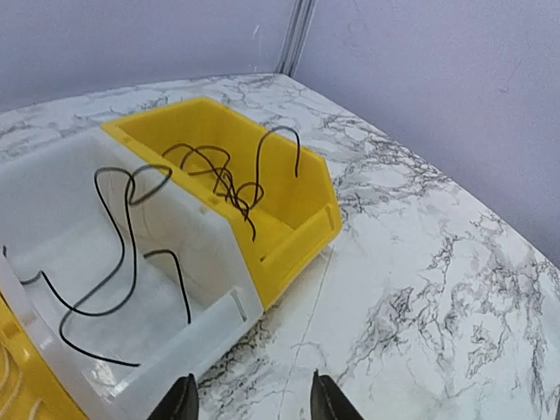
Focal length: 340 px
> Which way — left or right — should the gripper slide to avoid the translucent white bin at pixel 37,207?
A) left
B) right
B
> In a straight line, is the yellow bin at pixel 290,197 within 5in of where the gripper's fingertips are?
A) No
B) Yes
A
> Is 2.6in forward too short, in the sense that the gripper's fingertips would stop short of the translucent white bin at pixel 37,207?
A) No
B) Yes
B
